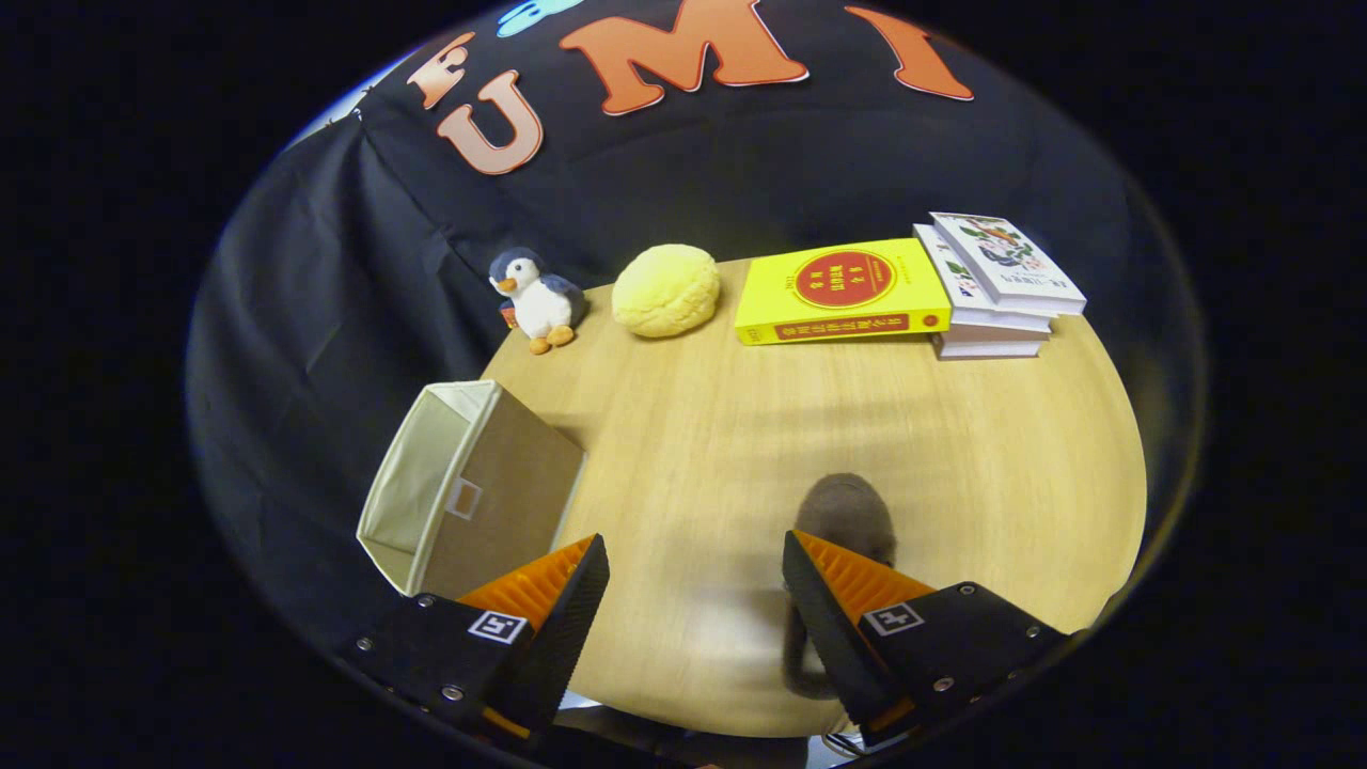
(1) Suppose a bug flipped the camera feed horizontally. Would the penguin plush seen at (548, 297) then show up to the right or left of the thick yellow book?
Solution: right
(2) Suppose someone exchanges the positions of the thick yellow book and the penguin plush; where would the thick yellow book sit relative to the penguin plush in the photo, right or left?
Solution: left
(3) If the camera may only move in a straight line, which of the penguin plush or the thick yellow book is the shorter trip to bump?
Solution: the thick yellow book
(4) Which statement about distance from the camera is false: the penguin plush is nearer or the thick yellow book is nearer?
Solution: the penguin plush is nearer
